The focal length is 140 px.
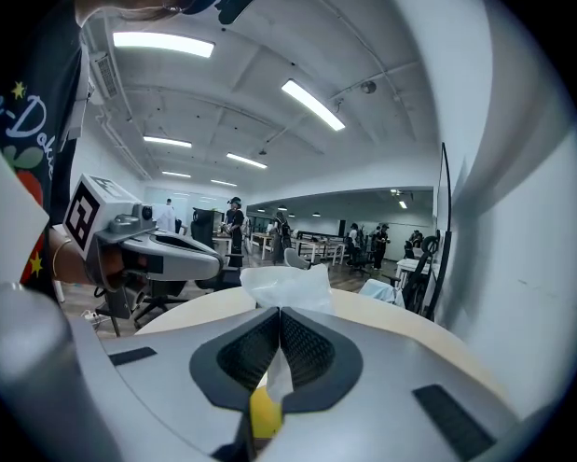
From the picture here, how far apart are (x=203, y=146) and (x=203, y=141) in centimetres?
37.3

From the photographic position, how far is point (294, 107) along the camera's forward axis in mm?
2308

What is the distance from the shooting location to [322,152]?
3842 millimetres

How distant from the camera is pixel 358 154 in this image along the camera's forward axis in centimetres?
304.9

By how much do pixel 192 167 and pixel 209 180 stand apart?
1049mm

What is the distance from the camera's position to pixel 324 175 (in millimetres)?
3839

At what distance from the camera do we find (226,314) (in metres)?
0.410

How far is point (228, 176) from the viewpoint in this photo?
5565 millimetres

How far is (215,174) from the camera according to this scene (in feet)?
17.869

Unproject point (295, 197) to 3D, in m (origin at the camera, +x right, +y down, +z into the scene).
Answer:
(0.228, -1.165, 4.811)

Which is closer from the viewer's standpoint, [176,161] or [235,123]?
[235,123]

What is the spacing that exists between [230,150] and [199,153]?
4.753 feet

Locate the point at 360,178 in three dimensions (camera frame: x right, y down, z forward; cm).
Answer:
(169.0, -123.3, 303.3)

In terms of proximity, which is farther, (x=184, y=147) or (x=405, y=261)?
(x=184, y=147)

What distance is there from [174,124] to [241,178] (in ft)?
10.816

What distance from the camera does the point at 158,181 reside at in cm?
477.4

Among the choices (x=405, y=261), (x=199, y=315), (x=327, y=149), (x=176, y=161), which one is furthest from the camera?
(x=176, y=161)
